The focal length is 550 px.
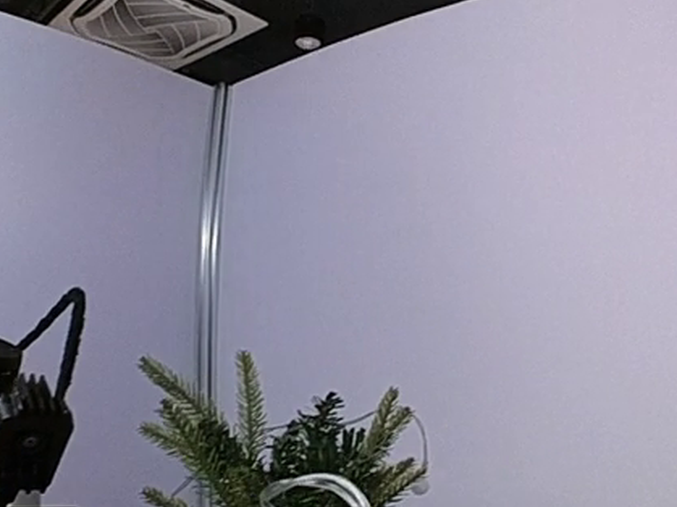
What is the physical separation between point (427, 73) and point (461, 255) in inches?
11.32

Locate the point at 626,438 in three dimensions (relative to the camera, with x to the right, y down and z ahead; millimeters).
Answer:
(339, 215, 563)

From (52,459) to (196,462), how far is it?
116 millimetres

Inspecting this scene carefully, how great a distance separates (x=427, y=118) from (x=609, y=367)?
434mm

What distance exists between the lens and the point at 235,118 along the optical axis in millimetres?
1073

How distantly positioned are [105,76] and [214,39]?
7.513 ft

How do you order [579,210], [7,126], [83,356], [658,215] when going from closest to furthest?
[658,215]
[579,210]
[7,126]
[83,356]

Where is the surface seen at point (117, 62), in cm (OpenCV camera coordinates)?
(-40.3, -35.1, 91.3)

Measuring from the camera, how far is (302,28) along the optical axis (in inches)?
114.45

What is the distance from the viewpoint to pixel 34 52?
0.79 m

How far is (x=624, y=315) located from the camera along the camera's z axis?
1.924ft

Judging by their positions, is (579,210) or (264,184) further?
(264,184)

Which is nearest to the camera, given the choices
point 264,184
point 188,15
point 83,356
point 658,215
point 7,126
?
point 658,215

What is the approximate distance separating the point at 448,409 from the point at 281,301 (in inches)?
13.83

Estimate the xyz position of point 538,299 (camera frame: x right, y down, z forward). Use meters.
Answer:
(0.251, 0.056, 0.658)

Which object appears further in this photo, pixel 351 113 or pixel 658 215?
pixel 351 113

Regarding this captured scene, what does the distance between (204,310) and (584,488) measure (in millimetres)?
733

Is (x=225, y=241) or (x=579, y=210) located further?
(x=225, y=241)

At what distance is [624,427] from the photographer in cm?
56.6

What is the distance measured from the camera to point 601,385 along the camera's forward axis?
1.942 feet

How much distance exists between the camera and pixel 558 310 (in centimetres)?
64.0

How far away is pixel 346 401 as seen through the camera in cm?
82.2

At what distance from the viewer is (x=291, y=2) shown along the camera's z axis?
325.7 centimetres
